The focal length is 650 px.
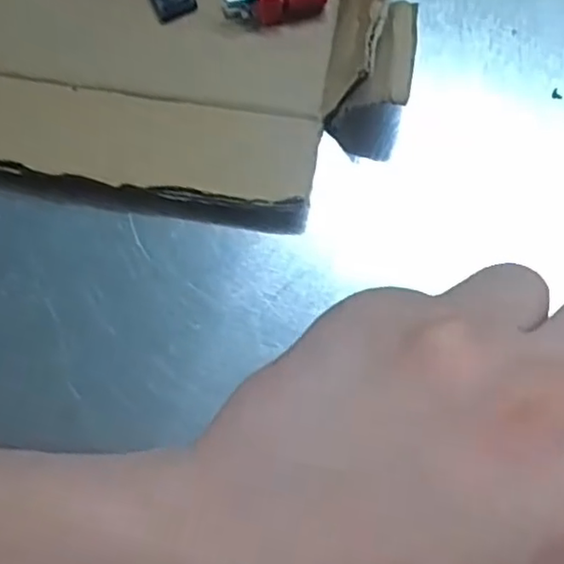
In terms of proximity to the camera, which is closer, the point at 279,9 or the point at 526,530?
the point at 526,530

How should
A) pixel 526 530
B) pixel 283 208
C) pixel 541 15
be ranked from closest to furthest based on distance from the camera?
pixel 526 530 < pixel 283 208 < pixel 541 15

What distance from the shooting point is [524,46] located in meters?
0.214

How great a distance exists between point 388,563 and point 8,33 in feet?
0.670

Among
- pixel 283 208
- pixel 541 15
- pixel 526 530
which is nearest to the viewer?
pixel 526 530

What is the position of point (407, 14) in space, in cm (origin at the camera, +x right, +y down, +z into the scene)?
(3.8, -8.1, 19.2)

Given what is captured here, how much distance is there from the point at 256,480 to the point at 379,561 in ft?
0.088

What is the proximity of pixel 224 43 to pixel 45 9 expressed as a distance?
0.207ft

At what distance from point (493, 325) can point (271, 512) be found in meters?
0.058

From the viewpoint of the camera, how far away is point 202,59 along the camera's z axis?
219 mm

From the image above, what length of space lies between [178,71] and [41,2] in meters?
0.054

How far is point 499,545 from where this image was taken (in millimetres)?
117

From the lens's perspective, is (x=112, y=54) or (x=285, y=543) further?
(x=112, y=54)

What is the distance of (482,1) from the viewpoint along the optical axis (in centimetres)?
21.6

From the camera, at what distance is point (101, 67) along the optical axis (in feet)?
0.726

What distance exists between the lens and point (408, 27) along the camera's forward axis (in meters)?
0.191

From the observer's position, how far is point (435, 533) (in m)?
0.117

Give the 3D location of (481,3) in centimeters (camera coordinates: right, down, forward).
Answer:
(6.8, -9.5, 21.6)

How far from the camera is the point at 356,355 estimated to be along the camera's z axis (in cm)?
13.4

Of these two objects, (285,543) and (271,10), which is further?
(271,10)

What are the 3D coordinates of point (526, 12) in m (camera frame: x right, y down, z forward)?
(0.084, -0.092, 0.215)

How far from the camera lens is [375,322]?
13.5cm
